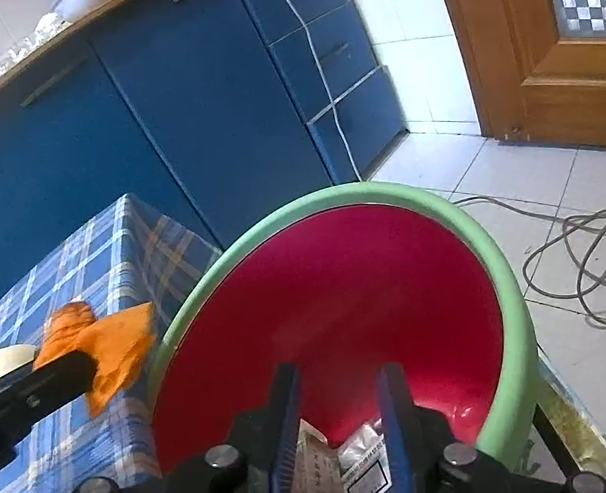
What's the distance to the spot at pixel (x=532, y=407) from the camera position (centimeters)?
14.9 centimeters

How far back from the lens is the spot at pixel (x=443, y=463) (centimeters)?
7.3 centimeters

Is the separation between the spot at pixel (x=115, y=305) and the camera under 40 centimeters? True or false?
True

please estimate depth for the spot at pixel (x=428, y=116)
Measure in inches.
51.4 inches

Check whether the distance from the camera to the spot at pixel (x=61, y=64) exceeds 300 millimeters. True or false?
True

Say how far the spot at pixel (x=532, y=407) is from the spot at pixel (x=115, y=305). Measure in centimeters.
27.2 centimeters

